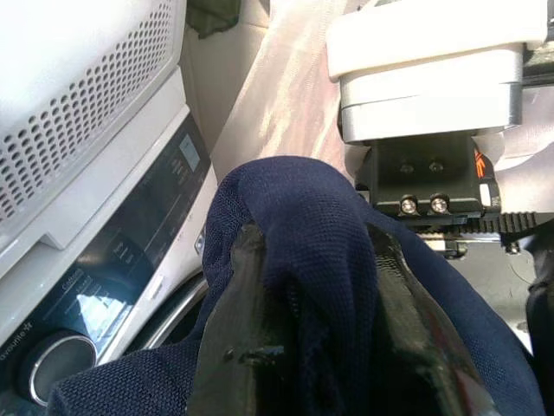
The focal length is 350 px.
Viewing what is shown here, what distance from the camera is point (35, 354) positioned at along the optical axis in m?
0.26

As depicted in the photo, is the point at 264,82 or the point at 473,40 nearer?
the point at 473,40

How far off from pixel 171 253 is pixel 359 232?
1.218 feet

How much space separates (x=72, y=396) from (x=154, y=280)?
328mm

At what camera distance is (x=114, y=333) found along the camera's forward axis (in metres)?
0.33

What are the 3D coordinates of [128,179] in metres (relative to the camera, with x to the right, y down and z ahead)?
(-0.140, -0.027, 0.329)

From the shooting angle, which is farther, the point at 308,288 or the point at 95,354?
the point at 95,354

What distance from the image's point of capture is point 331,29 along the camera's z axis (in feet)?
0.27

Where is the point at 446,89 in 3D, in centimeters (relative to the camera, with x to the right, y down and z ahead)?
(3.9, -2.8, 8.1)

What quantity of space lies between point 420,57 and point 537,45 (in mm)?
25

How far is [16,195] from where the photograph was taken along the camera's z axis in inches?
8.13

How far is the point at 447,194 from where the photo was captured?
10.9 centimetres

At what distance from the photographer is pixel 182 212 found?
417 millimetres

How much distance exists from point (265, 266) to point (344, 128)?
46 millimetres

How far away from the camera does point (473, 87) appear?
0.08m

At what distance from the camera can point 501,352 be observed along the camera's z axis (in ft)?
0.30

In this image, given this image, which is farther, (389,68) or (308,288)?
(389,68)
